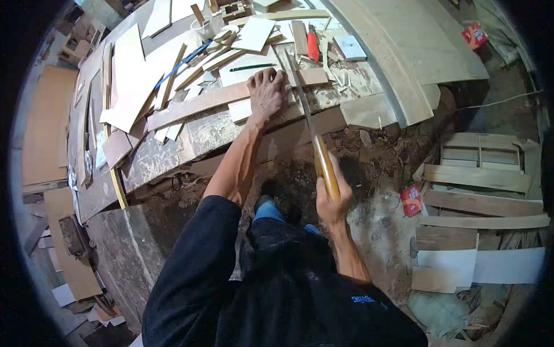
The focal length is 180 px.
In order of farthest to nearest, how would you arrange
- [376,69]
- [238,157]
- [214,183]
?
[376,69], [238,157], [214,183]

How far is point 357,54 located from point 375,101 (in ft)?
0.561

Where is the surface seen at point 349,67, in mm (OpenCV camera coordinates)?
(226, -335, 454)

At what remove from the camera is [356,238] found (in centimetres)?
134.4

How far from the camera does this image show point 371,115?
0.450m

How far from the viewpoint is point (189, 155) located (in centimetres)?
46.6

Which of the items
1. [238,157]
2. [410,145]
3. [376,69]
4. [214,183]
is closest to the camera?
[214,183]

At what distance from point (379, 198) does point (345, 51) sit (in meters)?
1.248

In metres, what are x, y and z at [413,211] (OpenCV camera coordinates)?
(1.254, 0.360, 1.266)

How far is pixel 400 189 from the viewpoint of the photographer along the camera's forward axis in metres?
1.320

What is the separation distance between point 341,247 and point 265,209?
0.469m

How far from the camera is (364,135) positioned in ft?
4.274

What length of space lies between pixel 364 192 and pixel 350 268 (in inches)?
45.04

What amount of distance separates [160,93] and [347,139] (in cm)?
128.0

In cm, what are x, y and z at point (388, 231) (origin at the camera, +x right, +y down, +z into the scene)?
(99.2, 52.4, 131.4)

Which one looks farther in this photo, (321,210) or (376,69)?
(376,69)

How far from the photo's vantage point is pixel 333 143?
130.9 cm

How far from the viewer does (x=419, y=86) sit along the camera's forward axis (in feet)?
1.364

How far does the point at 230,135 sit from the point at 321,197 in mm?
286

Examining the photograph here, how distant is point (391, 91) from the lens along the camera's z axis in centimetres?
42.0

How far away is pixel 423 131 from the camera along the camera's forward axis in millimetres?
1261

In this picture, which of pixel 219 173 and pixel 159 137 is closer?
pixel 219 173

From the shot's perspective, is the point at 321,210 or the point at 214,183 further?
the point at 321,210
